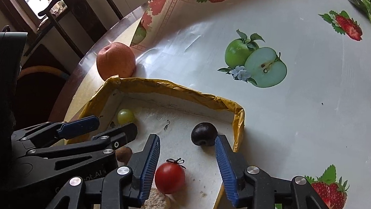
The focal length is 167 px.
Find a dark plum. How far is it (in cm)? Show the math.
Pixel: (204, 133)
Endpoints: (204, 146), (204, 122)
Size in the image = 146 - 122 = 24 px
Physical size: about 2.5 cm
Depth = focal length * physical size / size in the image = 167 * 2.5 / 24 = 17.4 cm
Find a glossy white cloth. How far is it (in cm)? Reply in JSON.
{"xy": [303, 45], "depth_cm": 18.2}
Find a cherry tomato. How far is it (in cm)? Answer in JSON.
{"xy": [170, 177], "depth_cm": 14.2}
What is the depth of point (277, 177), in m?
0.134
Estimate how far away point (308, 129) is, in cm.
14.6
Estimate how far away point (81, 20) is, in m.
0.816
